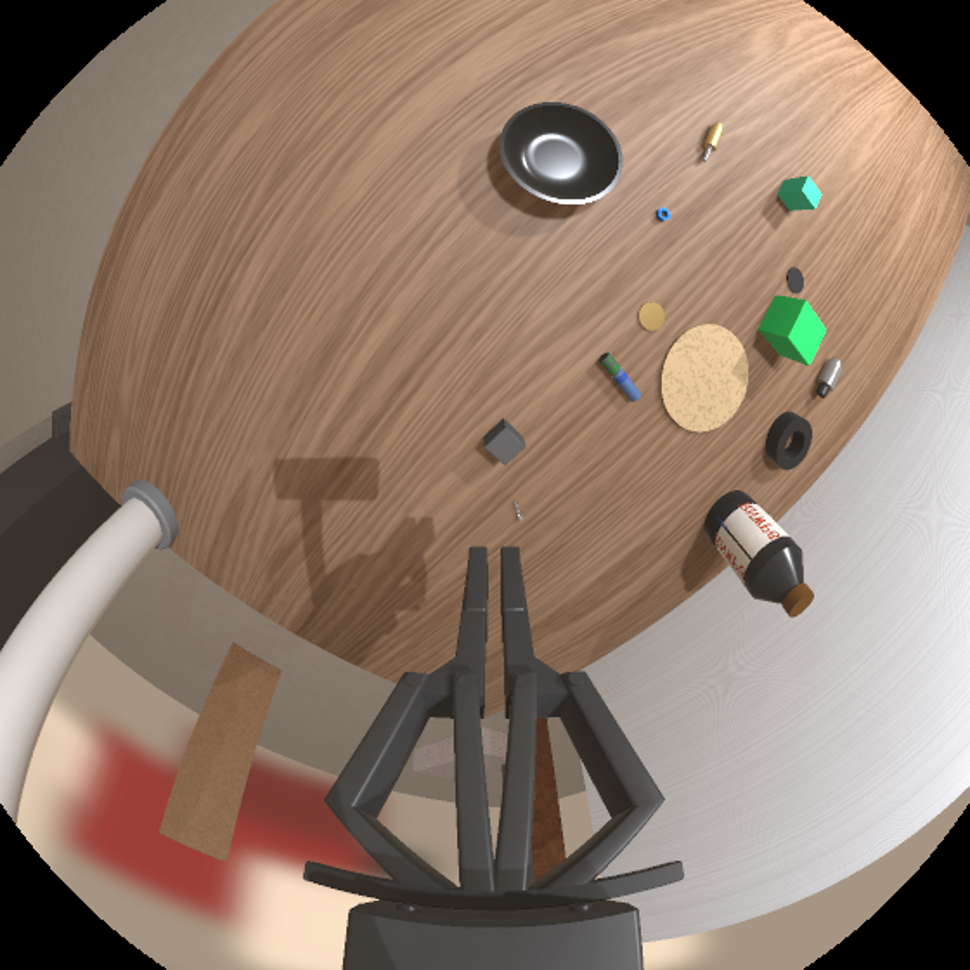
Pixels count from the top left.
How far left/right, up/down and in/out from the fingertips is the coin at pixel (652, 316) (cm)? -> 12.1 right, then 10.2 up, then 15.1 forward
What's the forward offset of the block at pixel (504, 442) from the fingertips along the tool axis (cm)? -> 12.6
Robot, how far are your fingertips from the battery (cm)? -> 17.9
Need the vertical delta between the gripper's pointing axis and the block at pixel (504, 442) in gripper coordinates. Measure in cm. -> 0.4 up
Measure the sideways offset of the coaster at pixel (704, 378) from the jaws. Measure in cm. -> 17.7 right
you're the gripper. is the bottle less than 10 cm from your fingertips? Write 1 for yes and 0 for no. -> 0
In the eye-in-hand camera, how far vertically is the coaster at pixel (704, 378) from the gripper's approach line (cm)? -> 5.7 up
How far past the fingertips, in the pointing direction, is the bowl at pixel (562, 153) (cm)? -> 14.6
